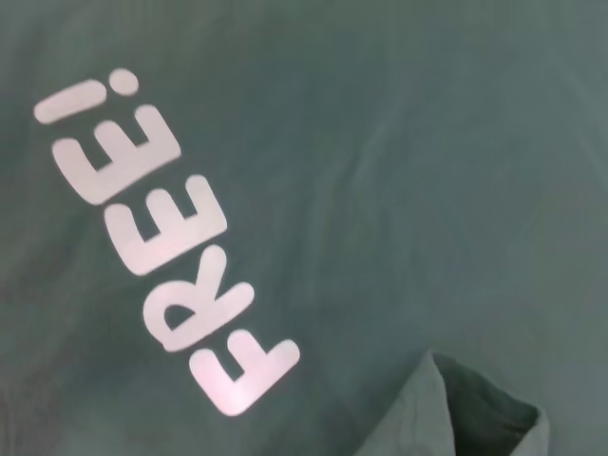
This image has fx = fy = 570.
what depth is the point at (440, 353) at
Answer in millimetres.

About 307 mm.

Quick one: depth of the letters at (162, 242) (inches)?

About 11.2 in.

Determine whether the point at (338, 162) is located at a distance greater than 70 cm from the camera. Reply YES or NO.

NO.

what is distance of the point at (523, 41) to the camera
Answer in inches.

About 14.7 in.

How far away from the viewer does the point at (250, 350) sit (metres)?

About 0.282 m.

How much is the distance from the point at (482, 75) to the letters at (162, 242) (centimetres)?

About 21.9 cm.

